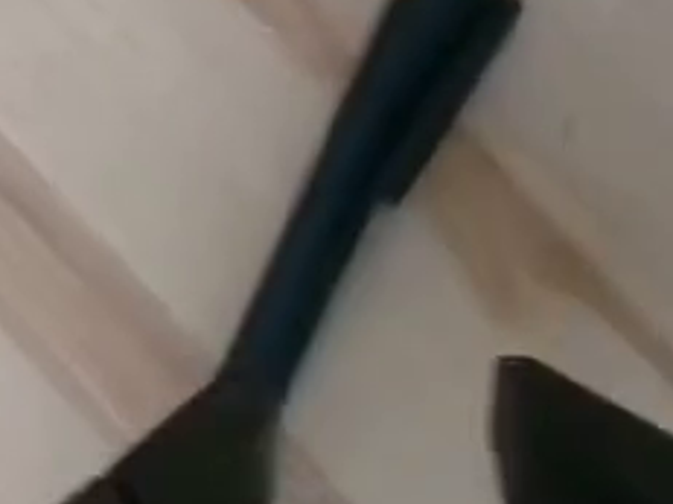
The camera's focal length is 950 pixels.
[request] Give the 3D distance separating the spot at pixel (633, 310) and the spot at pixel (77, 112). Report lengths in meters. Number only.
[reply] 0.079
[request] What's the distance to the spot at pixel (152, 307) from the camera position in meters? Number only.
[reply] 0.134
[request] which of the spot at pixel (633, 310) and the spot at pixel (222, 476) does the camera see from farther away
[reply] spot at pixel (633, 310)
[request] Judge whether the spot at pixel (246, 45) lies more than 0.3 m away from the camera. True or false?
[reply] False
